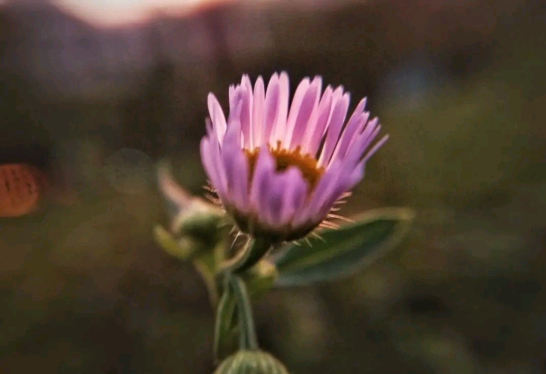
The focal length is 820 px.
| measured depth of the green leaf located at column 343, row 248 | 3.8 inches. |
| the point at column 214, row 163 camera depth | 2.7 inches. |
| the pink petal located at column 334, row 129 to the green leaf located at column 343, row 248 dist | 1.0 inches. |
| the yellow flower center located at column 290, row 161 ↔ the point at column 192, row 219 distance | 0.7 inches. |
